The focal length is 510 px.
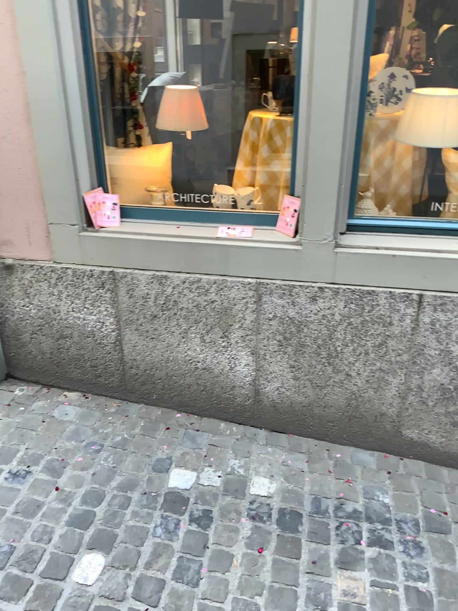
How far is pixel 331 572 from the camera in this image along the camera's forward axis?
1.70 m

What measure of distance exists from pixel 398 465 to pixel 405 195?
1189 mm

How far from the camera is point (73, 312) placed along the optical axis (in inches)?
90.3

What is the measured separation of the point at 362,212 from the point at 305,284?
1.46 ft

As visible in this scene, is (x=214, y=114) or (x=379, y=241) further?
(x=214, y=114)

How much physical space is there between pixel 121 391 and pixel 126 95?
1358 millimetres

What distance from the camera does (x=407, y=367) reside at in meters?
2.04

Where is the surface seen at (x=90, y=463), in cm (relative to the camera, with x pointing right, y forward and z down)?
(-55, 203, 66)

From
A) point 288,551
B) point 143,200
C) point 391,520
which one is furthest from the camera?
point 143,200

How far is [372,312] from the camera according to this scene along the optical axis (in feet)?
6.52

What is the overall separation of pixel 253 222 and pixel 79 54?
0.92 metres

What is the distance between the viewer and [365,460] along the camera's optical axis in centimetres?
217

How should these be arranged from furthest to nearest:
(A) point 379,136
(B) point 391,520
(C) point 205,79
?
(C) point 205,79
(A) point 379,136
(B) point 391,520

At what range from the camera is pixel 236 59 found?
10.8 feet

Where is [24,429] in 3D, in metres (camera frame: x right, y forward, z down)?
(-0.87, 2.17, 0.56)

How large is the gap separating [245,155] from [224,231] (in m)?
0.55

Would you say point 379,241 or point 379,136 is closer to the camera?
point 379,241

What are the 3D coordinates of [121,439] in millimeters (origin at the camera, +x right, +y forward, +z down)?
(-457, 2174, 602)

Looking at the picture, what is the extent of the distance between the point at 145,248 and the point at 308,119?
820 millimetres

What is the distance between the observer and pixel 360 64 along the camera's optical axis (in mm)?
1768

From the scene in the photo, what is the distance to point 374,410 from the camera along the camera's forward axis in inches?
84.8

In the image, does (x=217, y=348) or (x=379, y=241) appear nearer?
(x=379, y=241)

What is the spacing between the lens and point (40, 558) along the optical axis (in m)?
1.65
